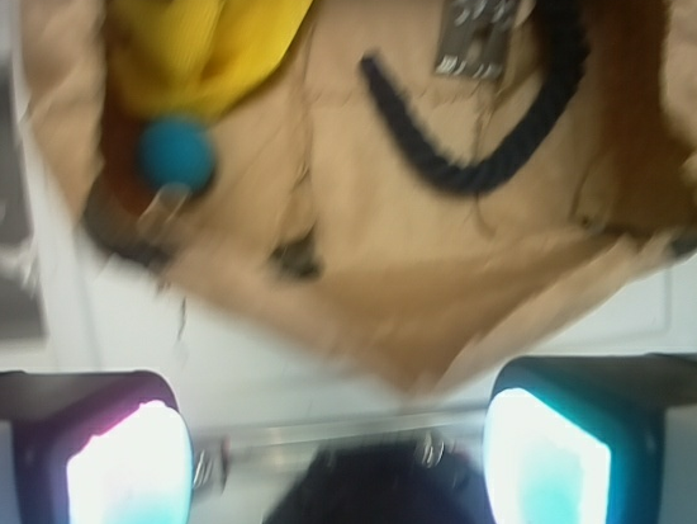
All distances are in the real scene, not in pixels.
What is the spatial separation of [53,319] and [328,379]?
7.11 inches

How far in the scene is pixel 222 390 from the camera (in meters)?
0.260

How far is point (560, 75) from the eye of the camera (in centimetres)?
24.4

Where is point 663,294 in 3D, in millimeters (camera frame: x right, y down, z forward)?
(202, 21, 266)

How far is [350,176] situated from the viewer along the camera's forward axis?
249 mm

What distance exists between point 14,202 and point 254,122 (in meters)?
0.164

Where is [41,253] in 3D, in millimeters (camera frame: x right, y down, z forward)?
(-195, -5, 247)

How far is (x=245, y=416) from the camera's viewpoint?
0.262 metres

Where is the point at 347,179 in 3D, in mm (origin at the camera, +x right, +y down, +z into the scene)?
(0, -49, 249)

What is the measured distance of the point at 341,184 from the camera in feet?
0.815

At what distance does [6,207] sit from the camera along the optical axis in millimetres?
243

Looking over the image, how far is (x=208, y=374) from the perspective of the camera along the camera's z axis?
25.8 centimetres

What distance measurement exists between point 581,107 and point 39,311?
1.177 feet

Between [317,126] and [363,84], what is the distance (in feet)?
0.121

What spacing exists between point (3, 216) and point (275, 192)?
7.08 inches

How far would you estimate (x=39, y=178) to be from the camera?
24.3 cm

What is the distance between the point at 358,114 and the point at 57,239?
203 mm

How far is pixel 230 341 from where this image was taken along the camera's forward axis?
25.7 cm
